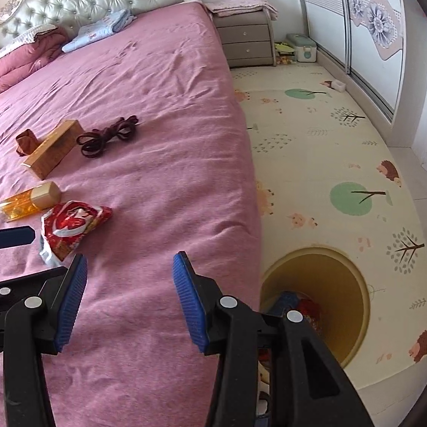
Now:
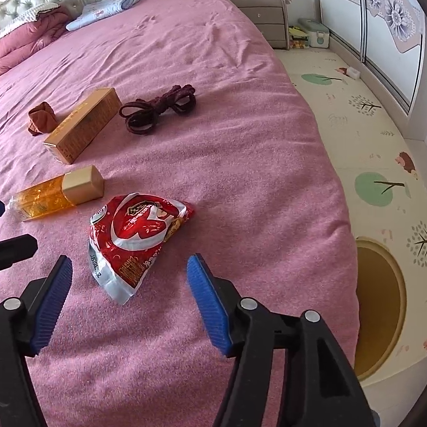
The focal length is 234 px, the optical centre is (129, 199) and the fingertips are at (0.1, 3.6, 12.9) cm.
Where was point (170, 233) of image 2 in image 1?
[90, 227]
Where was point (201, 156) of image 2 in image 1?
[128, 174]
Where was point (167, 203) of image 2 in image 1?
[91, 207]
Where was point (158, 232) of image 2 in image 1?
[80, 226]
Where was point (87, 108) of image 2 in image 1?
[55, 137]
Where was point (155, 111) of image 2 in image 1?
[102, 139]
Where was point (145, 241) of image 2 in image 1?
[71, 231]
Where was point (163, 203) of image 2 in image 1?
[89, 207]
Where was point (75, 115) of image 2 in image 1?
[47, 142]
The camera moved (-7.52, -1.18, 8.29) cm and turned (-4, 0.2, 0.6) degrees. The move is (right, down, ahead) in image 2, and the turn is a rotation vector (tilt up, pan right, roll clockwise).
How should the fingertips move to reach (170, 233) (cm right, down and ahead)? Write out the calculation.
Match in image 1: (90, 227)
Lens distortion: small
With the camera's turn undone = (90, 227) rotated by (4, -0.2, -0.6) degrees = (90, 211)
Shift in x = 90 - 170 = -80 px
Pixels from centre = 90 - 129 = -39 px
Depth = (focal length · move right - pixels from centre · move ahead) / shift = (234 · (-7.52) - (-39) · 8.29) / (-80) = (-1759.68 - (-323.31)) / (-80) = -1436.37 / (-80) = 18.0 cm
Right of the camera = (x - centre x) · depth / focal length = (170 - 129) · 18.0 / 234 = 3.2 cm
Down from the camera = (y - centre y) · depth / focal length = (233 - 199) · 18.0 / 234 = 2.6 cm
From the fingertips = (right, down, depth) - fingertips = (3.2, 2.6, 18.0) - (0.1, 3.6, 12.9) = (3.1, -1.0, 5.1) cm
Would the fingertips close on that exact spot? no
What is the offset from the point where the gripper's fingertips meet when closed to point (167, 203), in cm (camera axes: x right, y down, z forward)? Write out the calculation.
Match in image 1: (91, 207)
Lens distortion: small
With the camera's turn undone = (91, 207) rotated by (4, -0.2, -0.6) degrees = (90, 191)
Shift in x = 90 - 167 = -77 px
Pixels from centre = 90 - 129 = -39 px
Depth = (focal length · move right - pixels from centre · move ahead) / shift = (234 · (-7.52) - (-39) · 8.29) / (-77) = (-1759.68 - (-323.31)) / (-77) = -1436.37 / (-77) = 18.7 cm
Right of the camera = (x - centre x) · depth / focal length = (167 - 129) · 18.7 / 234 = 3.0 cm
Down from the camera = (y - centre y) · depth / focal length = (203 - 199) · 18.7 / 234 = 0.3 cm
From the fingertips = (right, down, depth) - fingertips = (3.0, 0.3, 18.7) - (0.1, 3.6, 12.9) = (2.9, -3.3, 5.8) cm
Would the fingertips close on that exact spot? no
